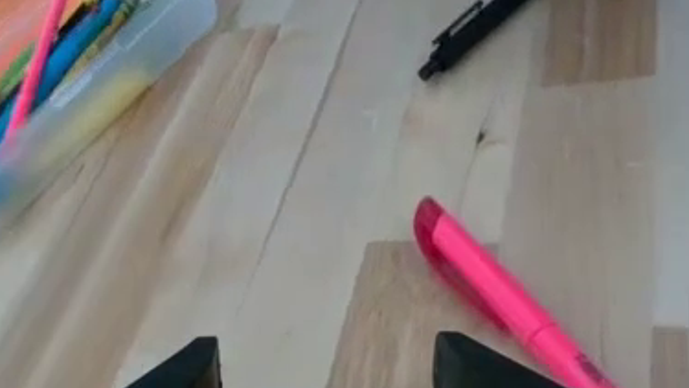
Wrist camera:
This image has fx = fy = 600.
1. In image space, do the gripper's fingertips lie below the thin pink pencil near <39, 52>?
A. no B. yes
B
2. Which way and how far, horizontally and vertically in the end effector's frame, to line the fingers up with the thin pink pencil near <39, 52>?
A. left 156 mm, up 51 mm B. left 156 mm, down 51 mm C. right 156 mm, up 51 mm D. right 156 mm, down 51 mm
A
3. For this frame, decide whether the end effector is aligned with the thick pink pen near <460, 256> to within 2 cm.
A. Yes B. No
B
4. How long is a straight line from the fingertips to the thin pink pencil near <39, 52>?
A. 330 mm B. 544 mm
A
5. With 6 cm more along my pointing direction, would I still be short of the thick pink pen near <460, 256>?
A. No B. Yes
B
